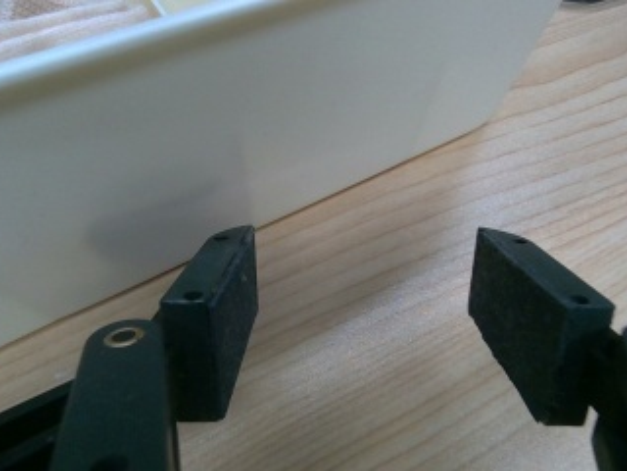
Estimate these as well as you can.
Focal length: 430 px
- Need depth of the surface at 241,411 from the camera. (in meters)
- Roughly 0.109 meters.
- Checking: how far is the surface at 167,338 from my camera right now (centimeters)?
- Roughly 7.0 centimeters.
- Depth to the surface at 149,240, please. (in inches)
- Roughly 4.2 inches.
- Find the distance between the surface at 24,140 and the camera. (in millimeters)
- Roughly 66 millimeters.
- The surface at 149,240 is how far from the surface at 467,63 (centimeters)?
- Roughly 9.6 centimeters.
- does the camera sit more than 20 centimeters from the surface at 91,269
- No.
